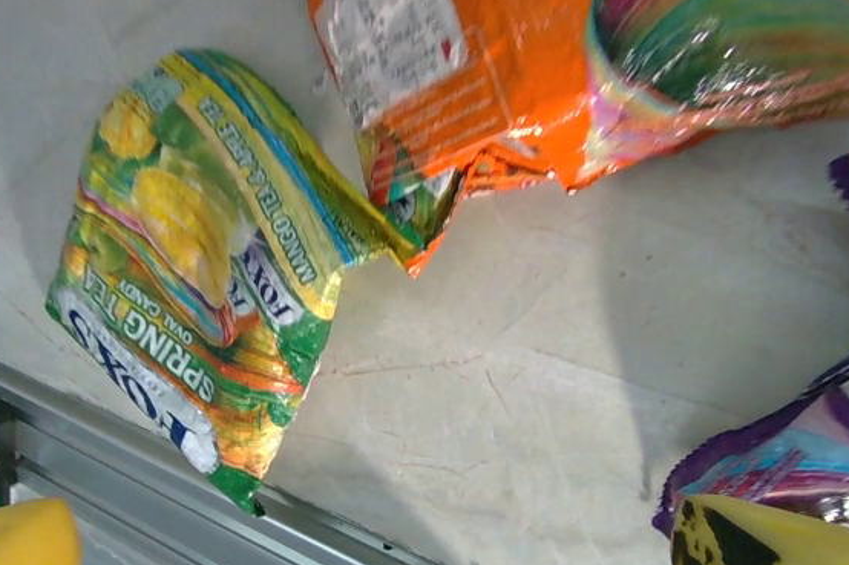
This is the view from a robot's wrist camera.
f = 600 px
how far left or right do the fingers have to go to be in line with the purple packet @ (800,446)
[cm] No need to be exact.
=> 10 centimetres right
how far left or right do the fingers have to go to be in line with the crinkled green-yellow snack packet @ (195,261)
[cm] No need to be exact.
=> 6 centimetres left
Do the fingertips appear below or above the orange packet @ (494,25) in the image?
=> below
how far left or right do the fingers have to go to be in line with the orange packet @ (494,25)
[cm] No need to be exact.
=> 3 centimetres right
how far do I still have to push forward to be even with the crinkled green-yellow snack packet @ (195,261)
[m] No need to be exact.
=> approx. 0.12 metres
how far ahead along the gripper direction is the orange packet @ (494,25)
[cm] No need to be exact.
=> approx. 8 centimetres
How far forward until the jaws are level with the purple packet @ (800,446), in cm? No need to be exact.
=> approx. 4 centimetres
